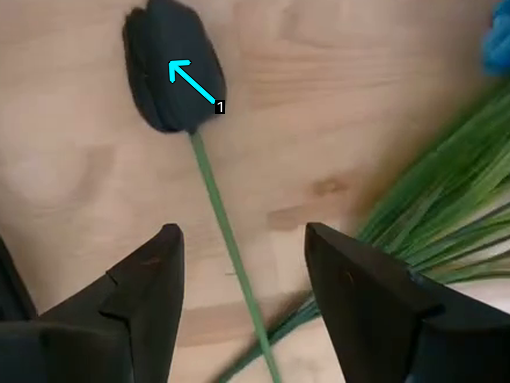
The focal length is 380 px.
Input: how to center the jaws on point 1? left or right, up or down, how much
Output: Left: 2.4 cm and up: 4.8 cm.
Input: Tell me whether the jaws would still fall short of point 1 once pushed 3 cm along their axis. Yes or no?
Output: Yes.
